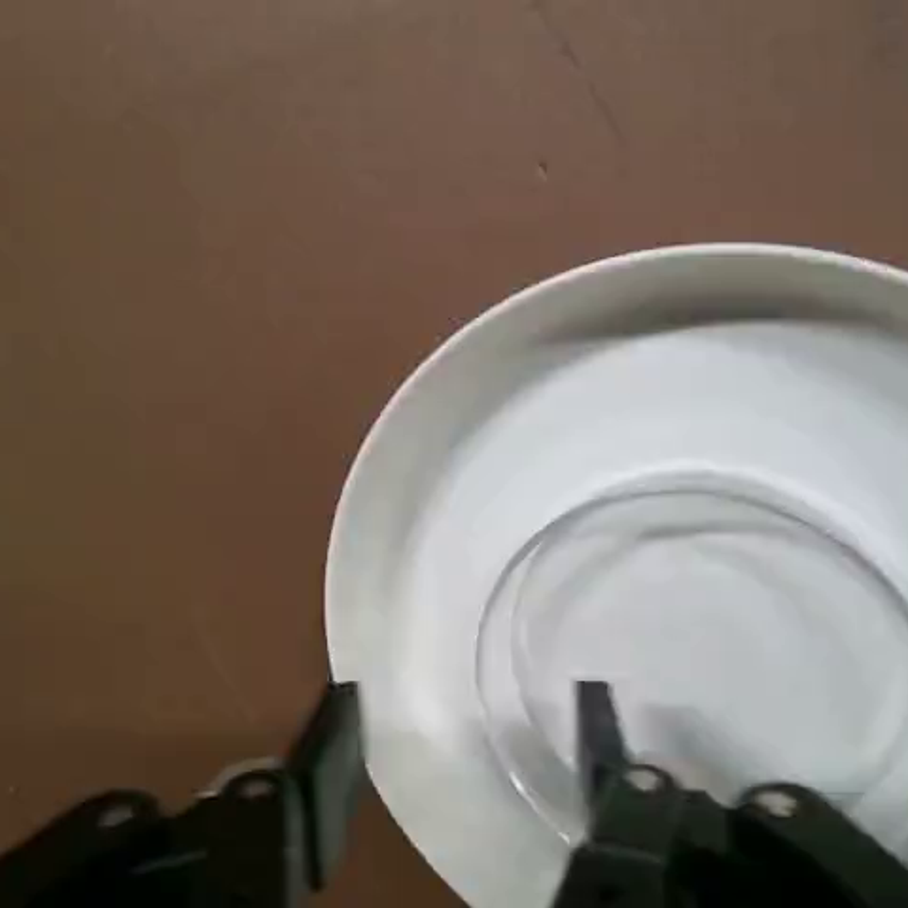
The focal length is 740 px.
How far across, left or right, is the white plate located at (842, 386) from the jaws?
1) 0.08 meters right
2) 0.08 meters left
1
Estimate the camera's range to the white plate.
1) 0.26 meters
2) 0.15 meters
2
by how far is the white plate above or below the gripper axis in the wrist cam image
1) 0.07 meters up
2) 0.07 meters down
1
